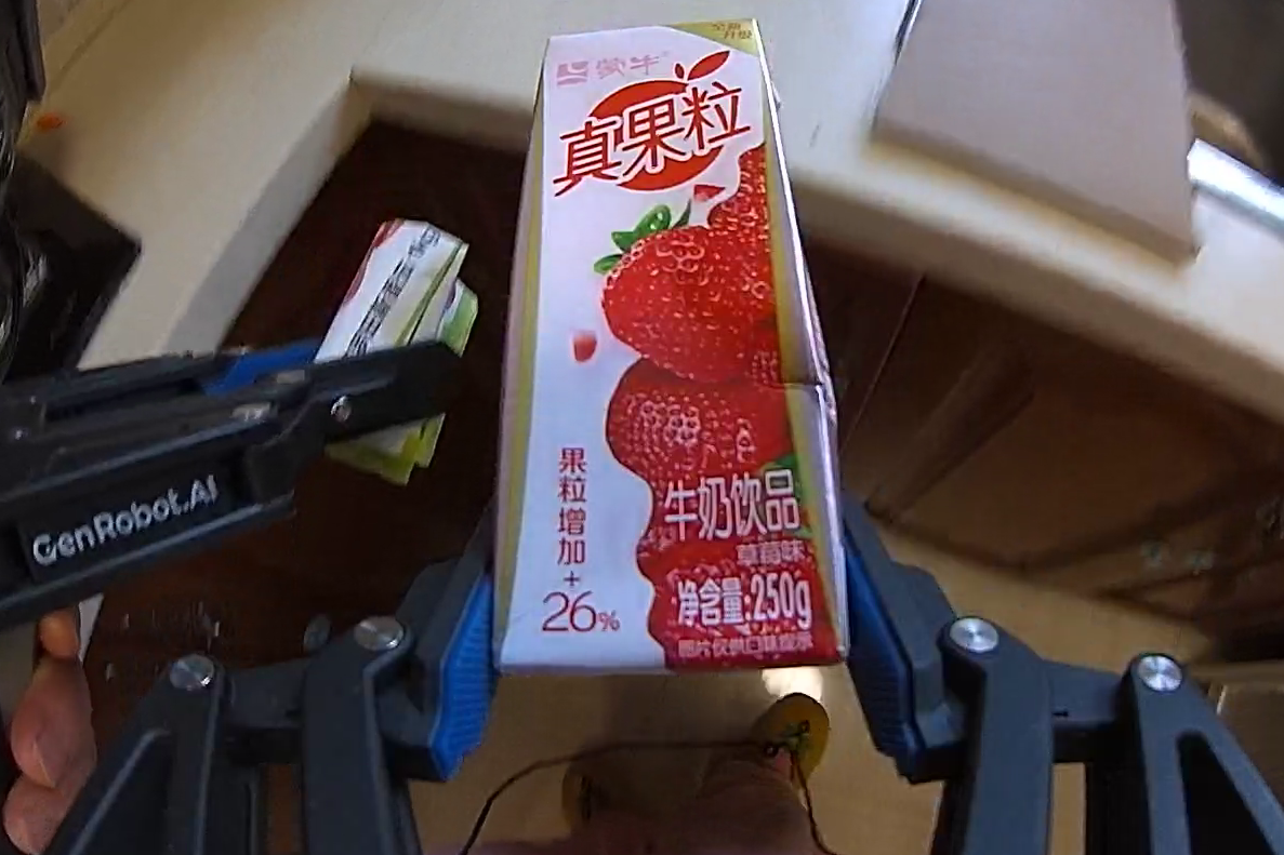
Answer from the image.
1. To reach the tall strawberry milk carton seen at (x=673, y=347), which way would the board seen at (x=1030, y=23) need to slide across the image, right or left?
left
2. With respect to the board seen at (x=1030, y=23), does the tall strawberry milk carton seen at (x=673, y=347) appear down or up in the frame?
down
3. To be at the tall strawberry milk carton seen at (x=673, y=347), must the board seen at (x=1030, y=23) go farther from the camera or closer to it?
closer
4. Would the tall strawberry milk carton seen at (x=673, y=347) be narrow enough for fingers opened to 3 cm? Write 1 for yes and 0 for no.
0
